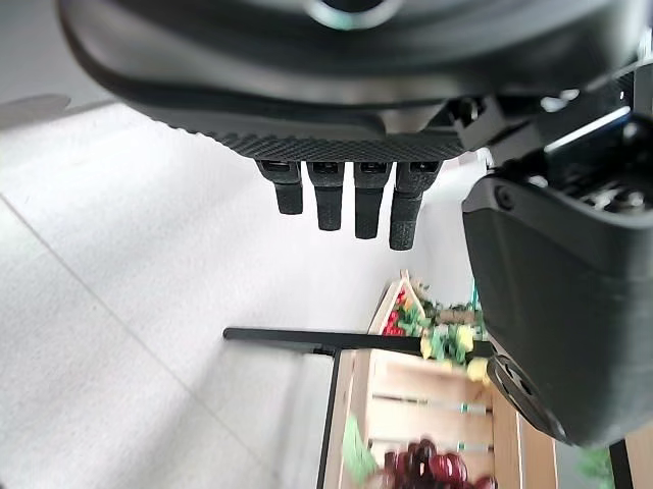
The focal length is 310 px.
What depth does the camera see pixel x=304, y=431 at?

Its depth is about 875mm.

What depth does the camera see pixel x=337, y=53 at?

Its depth is about 44mm.

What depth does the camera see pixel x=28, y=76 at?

Its depth is about 408mm.

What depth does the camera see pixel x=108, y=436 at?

Its depth is about 493mm.

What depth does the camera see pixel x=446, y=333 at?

Its depth is about 477mm.

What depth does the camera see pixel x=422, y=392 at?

Its depth is about 562mm.

